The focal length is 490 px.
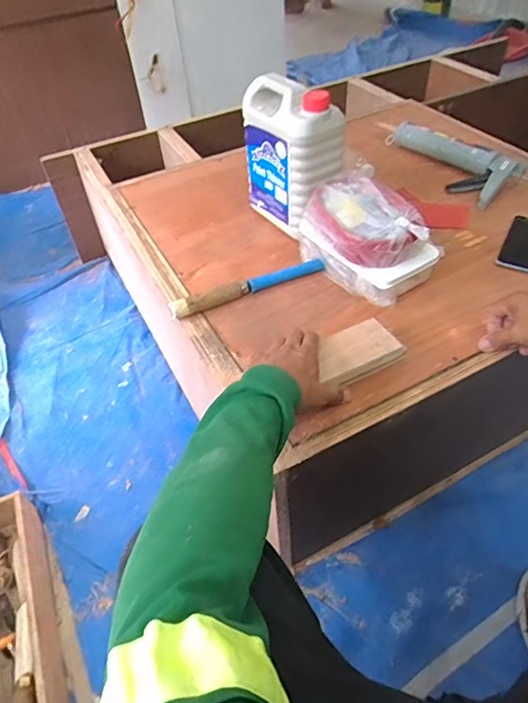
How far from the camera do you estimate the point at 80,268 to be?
1404 millimetres

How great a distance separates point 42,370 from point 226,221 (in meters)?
0.585

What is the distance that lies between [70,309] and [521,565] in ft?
3.778

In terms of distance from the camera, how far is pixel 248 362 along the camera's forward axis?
656 mm

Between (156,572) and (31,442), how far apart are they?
83.7 cm

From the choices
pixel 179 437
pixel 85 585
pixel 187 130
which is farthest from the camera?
pixel 187 130

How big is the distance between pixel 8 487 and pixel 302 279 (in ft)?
2.235

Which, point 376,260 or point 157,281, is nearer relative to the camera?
point 376,260

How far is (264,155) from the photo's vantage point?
0.828 metres

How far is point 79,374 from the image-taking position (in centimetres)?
114.4

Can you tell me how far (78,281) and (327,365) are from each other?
97.7cm

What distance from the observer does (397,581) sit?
79.8 cm

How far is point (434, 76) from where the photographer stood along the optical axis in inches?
58.97

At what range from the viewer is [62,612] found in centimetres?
79.5

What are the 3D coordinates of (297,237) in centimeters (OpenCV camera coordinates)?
(5.9, -20.0, 85.7)

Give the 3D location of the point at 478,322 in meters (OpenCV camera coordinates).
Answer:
(0.310, -0.041, 0.710)

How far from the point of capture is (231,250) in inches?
34.05

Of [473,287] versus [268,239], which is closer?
[473,287]

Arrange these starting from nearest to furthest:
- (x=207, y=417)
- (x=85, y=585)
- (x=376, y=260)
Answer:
(x=207, y=417) < (x=376, y=260) < (x=85, y=585)

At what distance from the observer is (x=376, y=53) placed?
7.654 ft

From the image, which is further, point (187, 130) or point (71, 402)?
point (187, 130)

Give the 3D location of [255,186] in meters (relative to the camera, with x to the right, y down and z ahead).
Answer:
(-0.015, -0.304, 0.899)

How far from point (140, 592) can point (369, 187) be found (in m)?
0.669
